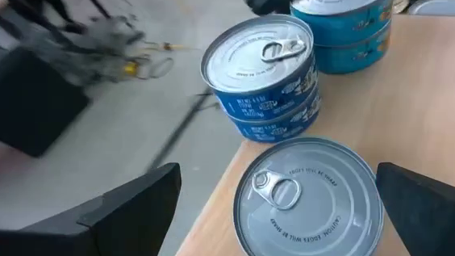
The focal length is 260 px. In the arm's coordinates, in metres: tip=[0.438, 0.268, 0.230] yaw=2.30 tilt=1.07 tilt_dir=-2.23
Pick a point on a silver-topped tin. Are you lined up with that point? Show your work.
Silver-topped tin: pixel (306, 202)
Spot straight below the gripper: (302, 214)
Gap right in the image ≈ 0.003 m
Gap up in the image ≈ 0.007 m
Image right, in the arm's axes = (cos(yaw), sin(yaw)) = (cos(2.30), sin(2.30)) = (-0.666, 0.746)
Image up, in the arm's axes = (-sin(yaw), cos(yaw)) = (-0.746, -0.666)
Move = gap right * image right + gap up * image up = 0.003 * (-0.666, 0.746) + 0.007 * (-0.746, -0.666) = (-0.007, -0.002) m
New position = tip + move = (0.438, 0.268) + (-0.007, -0.002) = (0.431, 0.266) m
Distance to move = sqrt((-0.007)^2 + (-0.002)^2) = 0.007 m
Lined up (within 0.02 m)? 0.007 < 0.02, so yes
